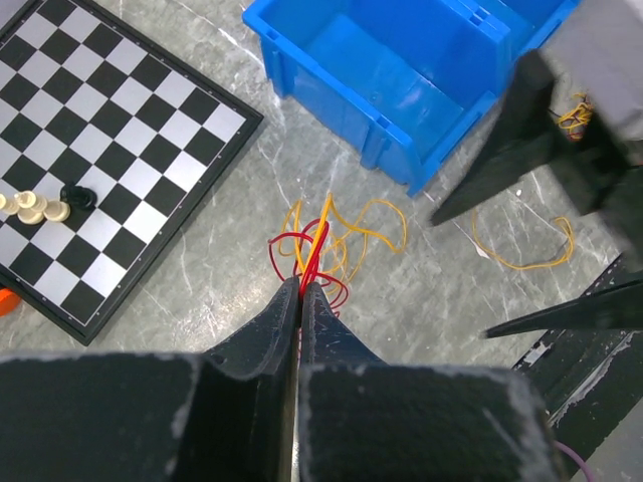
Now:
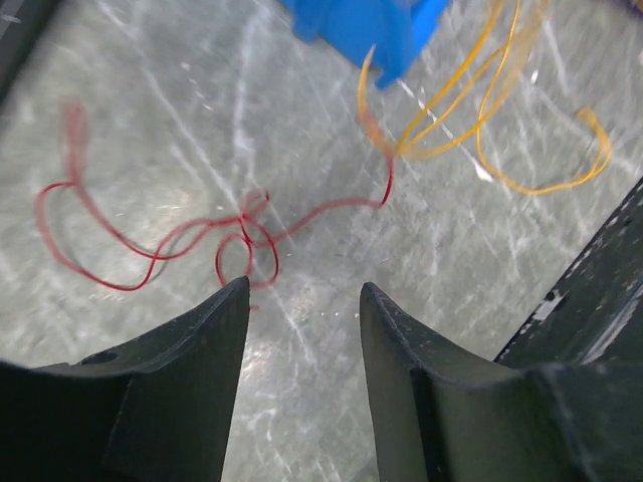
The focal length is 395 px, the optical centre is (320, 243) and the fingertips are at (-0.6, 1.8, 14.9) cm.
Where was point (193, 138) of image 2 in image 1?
[298, 220]
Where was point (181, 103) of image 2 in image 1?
[293, 200]
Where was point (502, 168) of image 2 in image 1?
[496, 250]
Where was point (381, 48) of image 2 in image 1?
[408, 174]
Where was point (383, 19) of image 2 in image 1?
[406, 162]
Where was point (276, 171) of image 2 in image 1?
[344, 241]
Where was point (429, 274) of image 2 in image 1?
[442, 317]
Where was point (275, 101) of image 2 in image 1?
[347, 201]
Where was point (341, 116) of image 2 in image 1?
[386, 212]
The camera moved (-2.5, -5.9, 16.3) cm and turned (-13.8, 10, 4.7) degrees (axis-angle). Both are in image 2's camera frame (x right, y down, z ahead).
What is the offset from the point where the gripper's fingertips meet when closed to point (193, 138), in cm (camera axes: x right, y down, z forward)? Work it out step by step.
In image 1: (298, 220)
Lens distortion: small
Corrected for the turn = (298, 220) rotated by (13.8, -10, -4.7) degrees = (218, 124)
Disparity in x = 218 − 193 = 25 px
Pixels from centre = 218 − 320 = -102 px
Depth = (focal length × move right − pixels from centre × move ahead) / disparity = (395 × (-2.5) − (-102) × 16.3) / 25 = (-987.5 − (-1662.6)) / 25 = 675.1 / 25 = 27.0 cm
Right of the camera = (x − centre x) × depth / focal length = (193 − 320) × 27.0 / 395 = -8.7 cm
Down from the camera = (y − centre y) × depth / focal length = (138 − 243) × 27.0 / 395 = -7.2 cm
From the fingertips = (right, down, depth) − fingertips = (-8.7, -7.2, 27.0) − (-0.6, 1.8, 14.9) = (-8.1, -9.0, 12.1) cm
Between the fingers? no
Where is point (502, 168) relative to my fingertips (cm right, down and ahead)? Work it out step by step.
In image 1: (496, 250)
Lens distortion: small
Corrected for the turn = (496, 250) rotated by (13.8, -10, -4.7) degrees = (418, 144)
Disparity in x = 418 − 502 = -84 px
Pixels from centre = 418 − 320 = 98 px
Depth = (focal length × move right − pixels from centre × move ahead) / disparity = (395 × (-2.5) − 98 × 16.3) / (-84) = (-987.5 − 1597.4) / (-84) = -2584.9 / (-84) = 30.8 cm
Right of the camera ≈ 14.4 cm
Down from the camera ≈ -5.9 cm
From the fingertips = (right, down, depth) − fingertips = (14.4, -5.9, 30.8) − (-0.6, 1.8, 14.9) = (15.0, -7.7, 15.9) cm
Between the fingers? no
